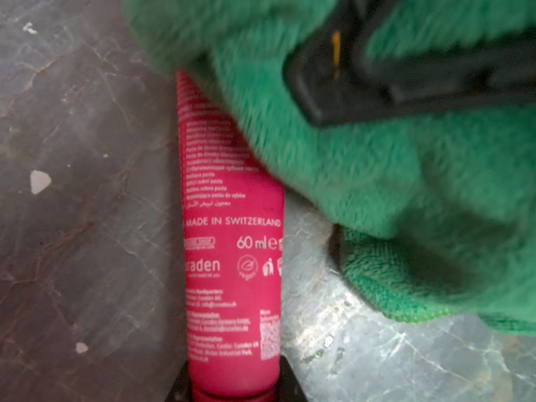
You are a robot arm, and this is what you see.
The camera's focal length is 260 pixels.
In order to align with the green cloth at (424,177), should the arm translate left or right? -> Hmm, right.
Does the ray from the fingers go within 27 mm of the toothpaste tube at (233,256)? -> no
